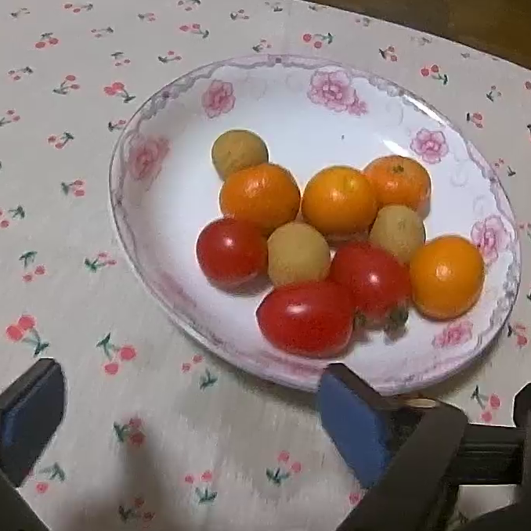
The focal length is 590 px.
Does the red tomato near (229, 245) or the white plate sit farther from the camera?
The white plate.

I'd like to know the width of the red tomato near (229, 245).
0.028 metres.

